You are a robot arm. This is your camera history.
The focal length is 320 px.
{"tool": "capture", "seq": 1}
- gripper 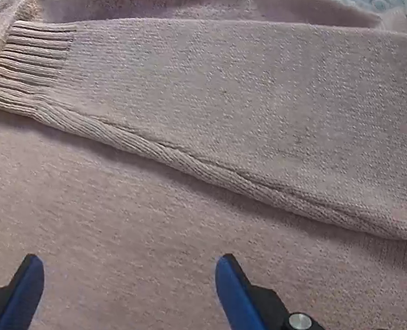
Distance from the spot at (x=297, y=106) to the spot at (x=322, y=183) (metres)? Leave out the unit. 0.050
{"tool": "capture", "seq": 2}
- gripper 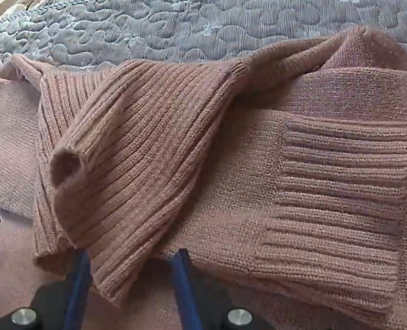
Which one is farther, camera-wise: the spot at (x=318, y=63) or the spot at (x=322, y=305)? spot at (x=318, y=63)
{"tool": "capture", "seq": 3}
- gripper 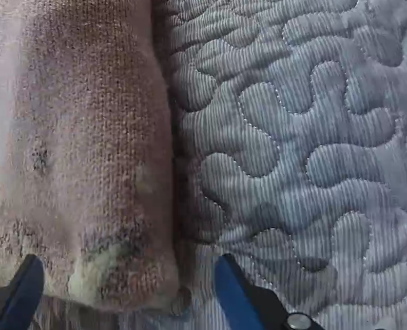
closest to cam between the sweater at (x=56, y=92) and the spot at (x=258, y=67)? sweater at (x=56, y=92)
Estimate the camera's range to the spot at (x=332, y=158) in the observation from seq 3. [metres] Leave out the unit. 0.126
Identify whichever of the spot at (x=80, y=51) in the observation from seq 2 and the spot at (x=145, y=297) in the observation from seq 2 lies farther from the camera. spot at (x=80, y=51) in the observation from seq 2
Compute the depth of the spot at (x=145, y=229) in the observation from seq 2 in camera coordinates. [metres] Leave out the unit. 0.171
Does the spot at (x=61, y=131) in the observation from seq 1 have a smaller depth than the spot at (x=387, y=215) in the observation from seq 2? No
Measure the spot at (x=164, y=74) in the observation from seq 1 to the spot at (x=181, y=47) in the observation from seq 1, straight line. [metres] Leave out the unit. 0.025
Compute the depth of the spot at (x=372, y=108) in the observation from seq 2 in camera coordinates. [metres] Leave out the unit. 0.158
